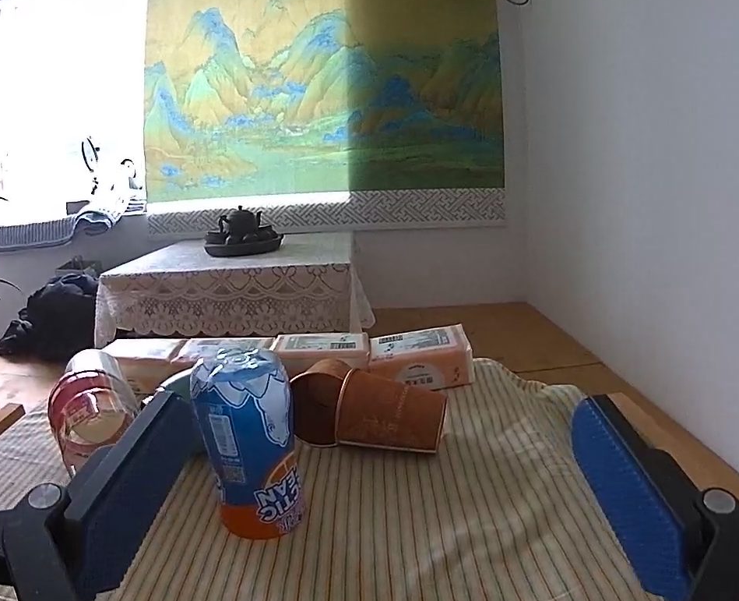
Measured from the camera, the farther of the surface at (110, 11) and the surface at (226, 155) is the surface at (110, 11).
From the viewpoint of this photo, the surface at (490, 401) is 47 centimetres away.
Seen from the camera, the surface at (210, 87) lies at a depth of 167 centimetres.
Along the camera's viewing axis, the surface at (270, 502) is 30 centimetres out.
